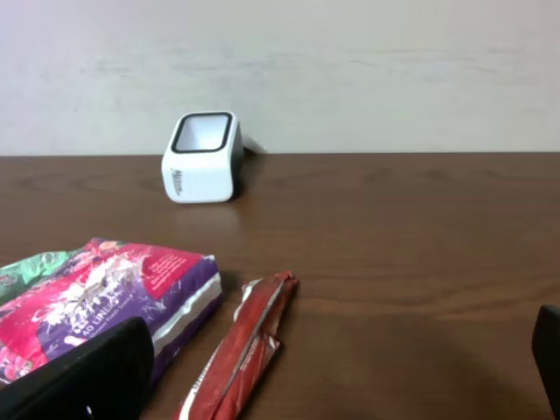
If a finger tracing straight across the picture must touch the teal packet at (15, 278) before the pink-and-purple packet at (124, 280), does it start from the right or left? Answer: left
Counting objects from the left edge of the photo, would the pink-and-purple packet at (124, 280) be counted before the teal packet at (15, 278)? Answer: no
